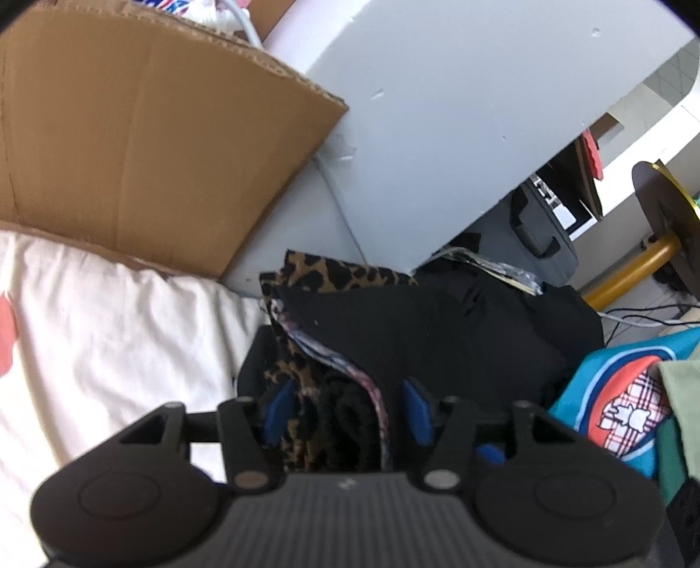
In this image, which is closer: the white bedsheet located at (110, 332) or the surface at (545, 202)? The white bedsheet located at (110, 332).
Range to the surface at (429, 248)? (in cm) 34.5 centimeters.
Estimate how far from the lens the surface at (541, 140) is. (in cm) 24.4 centimeters.
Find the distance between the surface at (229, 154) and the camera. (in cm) 17.6 centimeters.
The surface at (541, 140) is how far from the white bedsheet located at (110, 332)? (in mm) 408 millimeters.
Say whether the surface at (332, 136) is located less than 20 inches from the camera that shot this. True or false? True.
